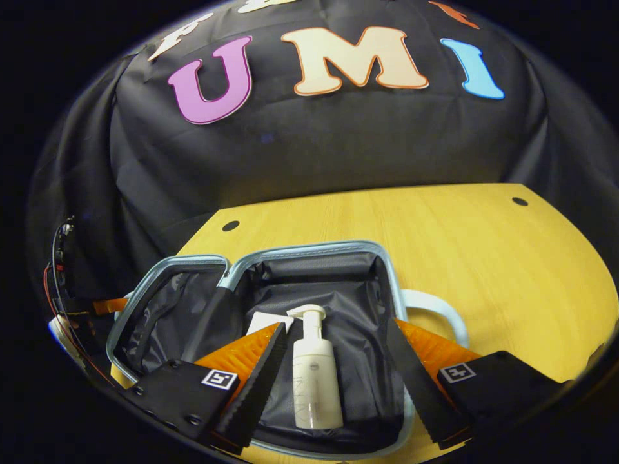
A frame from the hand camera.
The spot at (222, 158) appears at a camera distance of 536 millimetres.
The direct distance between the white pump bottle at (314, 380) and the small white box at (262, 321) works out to 133 millimetres.
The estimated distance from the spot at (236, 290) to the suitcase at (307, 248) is 129 millimetres.
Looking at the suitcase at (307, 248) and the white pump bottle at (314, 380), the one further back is the suitcase.
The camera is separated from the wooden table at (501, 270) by 241 millimetres.
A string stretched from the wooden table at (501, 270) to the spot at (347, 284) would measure 288 millimetres.
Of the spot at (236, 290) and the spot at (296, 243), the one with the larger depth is the spot at (296, 243).
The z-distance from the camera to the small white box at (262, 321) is 268 millimetres.
